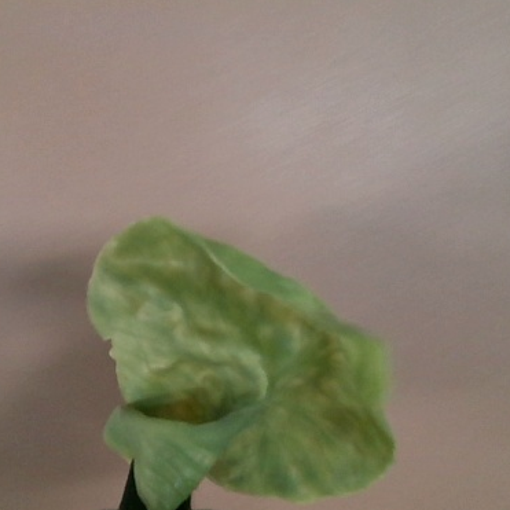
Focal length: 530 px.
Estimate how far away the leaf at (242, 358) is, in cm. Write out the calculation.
Actual size ~ 7.7 cm
Edges: (117, 375), (376, 341)
Size in the image = sqrt((376 - 117)**2 + (375 - 341)**2) = 261 px
Distance from the camera = focal length * actual size / size in the image = 530 * 7.7 / 261 = 15.6 cm
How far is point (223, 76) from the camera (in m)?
0.237
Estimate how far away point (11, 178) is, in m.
0.244
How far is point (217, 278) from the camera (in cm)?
15.2
